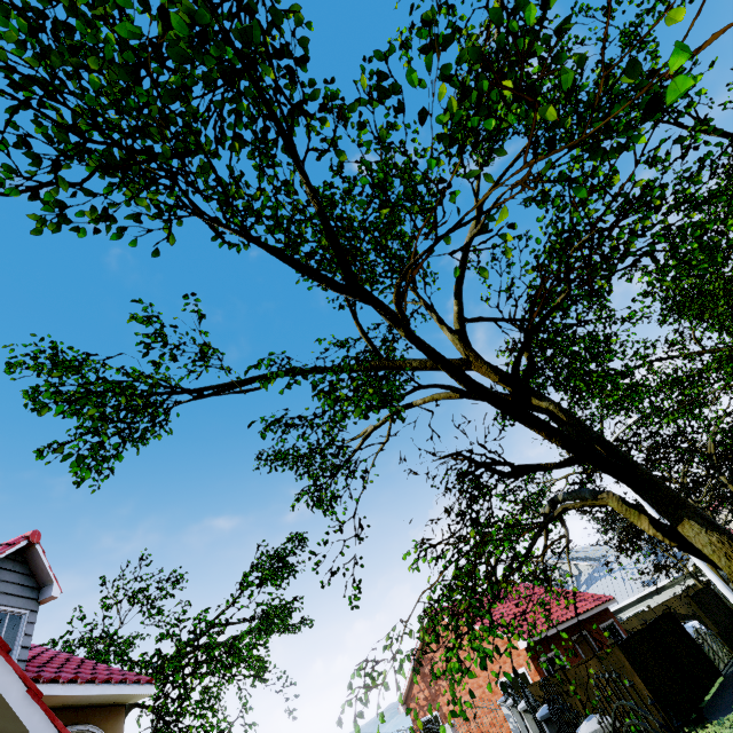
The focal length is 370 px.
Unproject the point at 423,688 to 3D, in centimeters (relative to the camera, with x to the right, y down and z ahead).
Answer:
(337, 1915, 2177)

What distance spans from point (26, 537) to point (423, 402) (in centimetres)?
1044

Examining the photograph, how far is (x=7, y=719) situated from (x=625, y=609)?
4032 centimetres

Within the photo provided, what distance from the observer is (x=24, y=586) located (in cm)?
885

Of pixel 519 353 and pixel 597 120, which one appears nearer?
pixel 597 120

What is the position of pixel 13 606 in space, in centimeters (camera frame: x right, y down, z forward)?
(-811, 551, 841)

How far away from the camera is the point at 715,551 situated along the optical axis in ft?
15.8

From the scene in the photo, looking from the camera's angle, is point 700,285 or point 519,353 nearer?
point 519,353

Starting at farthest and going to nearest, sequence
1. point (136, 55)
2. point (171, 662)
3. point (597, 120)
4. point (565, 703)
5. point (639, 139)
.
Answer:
point (171, 662)
point (565, 703)
point (136, 55)
point (597, 120)
point (639, 139)

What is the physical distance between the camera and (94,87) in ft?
10.2

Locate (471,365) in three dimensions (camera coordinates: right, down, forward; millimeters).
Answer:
(2305, -13, 8062)

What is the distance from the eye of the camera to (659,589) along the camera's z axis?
28516 millimetres

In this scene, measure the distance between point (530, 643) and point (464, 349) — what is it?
669 centimetres

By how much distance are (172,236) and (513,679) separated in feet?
77.5

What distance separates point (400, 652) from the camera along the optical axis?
5.76 m

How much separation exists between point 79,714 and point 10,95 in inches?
505

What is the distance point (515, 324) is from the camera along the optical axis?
31.6ft

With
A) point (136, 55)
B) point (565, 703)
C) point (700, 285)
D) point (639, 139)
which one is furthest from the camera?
point (700, 285)

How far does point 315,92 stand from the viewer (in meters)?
3.23

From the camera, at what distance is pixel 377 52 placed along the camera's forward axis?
3.38 meters

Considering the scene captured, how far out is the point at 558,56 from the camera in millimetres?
2861

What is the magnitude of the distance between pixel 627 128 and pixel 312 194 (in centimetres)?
275

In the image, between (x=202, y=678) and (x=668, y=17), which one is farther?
(x=202, y=678)
